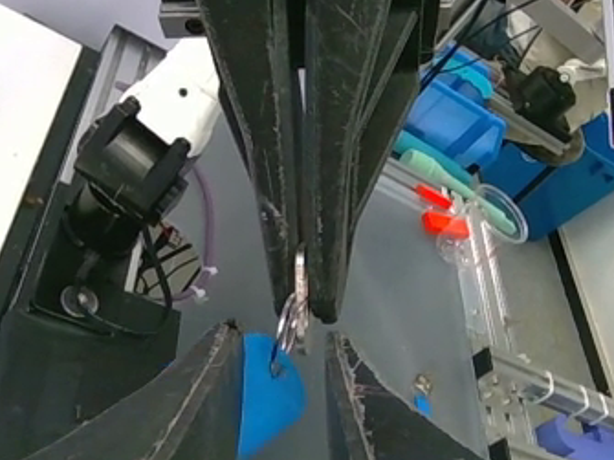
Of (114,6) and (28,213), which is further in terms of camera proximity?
(114,6)

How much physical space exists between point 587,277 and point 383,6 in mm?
2721

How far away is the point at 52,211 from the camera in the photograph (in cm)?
62.1

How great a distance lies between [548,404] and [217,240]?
17.71 inches

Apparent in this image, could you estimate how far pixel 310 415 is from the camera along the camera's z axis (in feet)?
2.153

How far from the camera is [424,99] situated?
42.67 inches

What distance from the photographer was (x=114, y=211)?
58.1 centimetres

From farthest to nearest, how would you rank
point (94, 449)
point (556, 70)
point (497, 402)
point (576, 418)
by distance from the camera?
1. point (556, 70)
2. point (576, 418)
3. point (497, 402)
4. point (94, 449)

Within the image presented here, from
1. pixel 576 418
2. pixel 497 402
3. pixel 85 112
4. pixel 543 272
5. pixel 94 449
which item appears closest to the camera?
pixel 94 449

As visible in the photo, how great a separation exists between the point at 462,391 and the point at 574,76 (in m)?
0.832

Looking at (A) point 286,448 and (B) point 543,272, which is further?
(B) point 543,272

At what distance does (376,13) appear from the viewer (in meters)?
0.143

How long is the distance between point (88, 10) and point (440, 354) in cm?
55.9

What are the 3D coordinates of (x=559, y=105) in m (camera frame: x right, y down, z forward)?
(0.496, -0.243, 1.422)

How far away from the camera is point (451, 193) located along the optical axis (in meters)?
1.058

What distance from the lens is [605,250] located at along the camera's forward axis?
263.9 centimetres

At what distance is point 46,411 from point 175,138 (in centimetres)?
21.8

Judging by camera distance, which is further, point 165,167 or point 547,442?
point 547,442

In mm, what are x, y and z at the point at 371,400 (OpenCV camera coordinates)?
(9, 24, 101)

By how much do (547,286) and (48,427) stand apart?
93.53 inches

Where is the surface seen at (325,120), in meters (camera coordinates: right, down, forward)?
(0.004, -0.022, 0.149)

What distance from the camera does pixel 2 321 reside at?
0.537 meters

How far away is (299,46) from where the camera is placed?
0.507 feet
